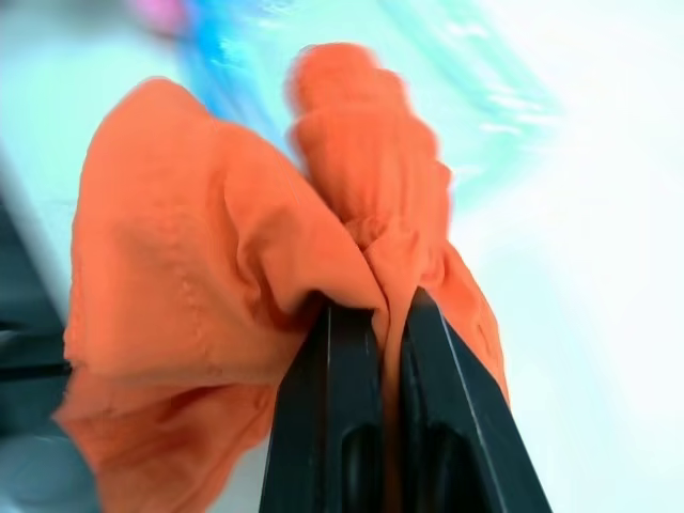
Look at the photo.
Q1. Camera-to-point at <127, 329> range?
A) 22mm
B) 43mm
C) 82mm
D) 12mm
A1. C

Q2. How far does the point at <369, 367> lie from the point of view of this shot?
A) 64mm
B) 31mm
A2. A

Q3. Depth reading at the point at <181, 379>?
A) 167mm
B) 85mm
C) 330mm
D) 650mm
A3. B

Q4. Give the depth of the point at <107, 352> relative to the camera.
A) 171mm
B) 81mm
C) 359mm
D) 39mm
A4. B

